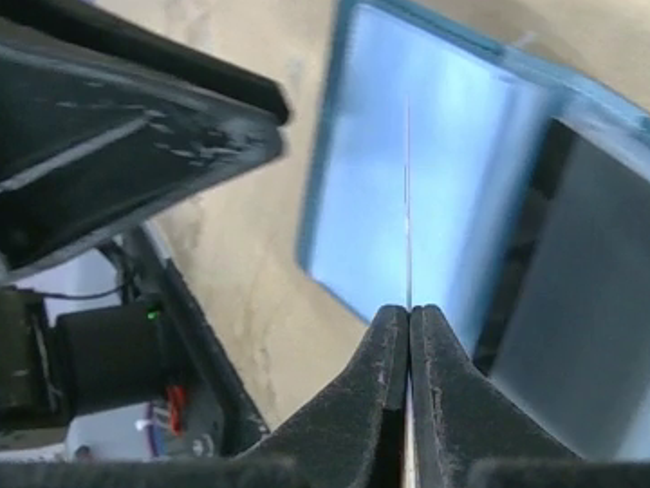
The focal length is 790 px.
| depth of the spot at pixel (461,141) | 19.6 cm |
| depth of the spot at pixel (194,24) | 42.4 cm |
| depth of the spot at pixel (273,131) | 21.6 cm |
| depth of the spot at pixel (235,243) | 41.0 cm |
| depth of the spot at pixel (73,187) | 21.9 cm |
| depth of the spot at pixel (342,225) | 24.0 cm |
